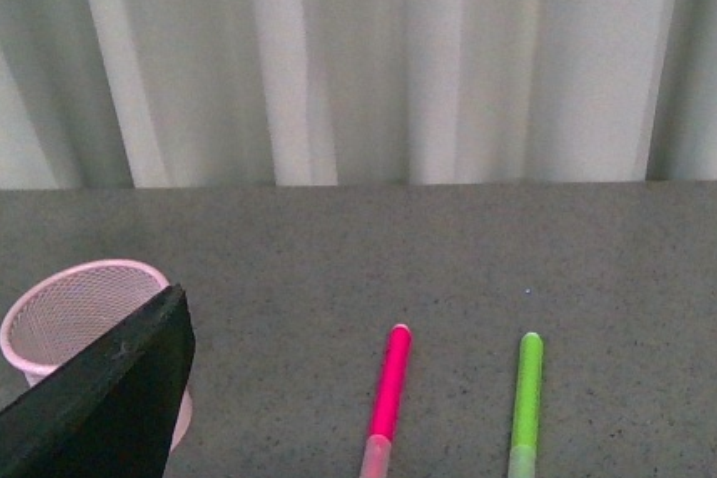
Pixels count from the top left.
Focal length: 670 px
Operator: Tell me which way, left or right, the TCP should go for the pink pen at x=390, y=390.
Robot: left
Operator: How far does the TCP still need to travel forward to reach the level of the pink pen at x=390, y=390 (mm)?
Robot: 224
